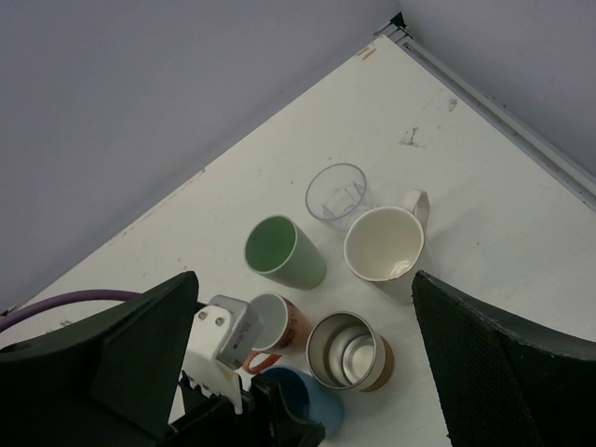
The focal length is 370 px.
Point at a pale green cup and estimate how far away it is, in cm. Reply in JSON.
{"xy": [265, 258], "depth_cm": 48.7}
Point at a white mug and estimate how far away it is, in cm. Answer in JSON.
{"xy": [386, 250], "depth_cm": 41.2}
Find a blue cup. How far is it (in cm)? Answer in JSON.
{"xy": [311, 400], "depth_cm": 35.5}
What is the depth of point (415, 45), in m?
0.652
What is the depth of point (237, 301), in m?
0.253
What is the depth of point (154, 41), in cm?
59.3
